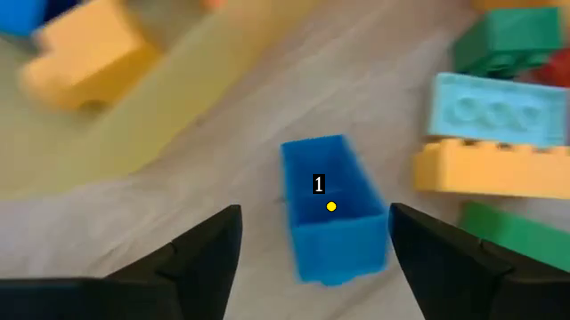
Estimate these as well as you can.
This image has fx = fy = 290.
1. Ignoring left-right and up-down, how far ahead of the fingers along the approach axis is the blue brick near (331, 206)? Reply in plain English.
About 0.031 m along the axis.
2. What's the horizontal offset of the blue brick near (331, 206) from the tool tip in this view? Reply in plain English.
It's 0.012 m to the right.
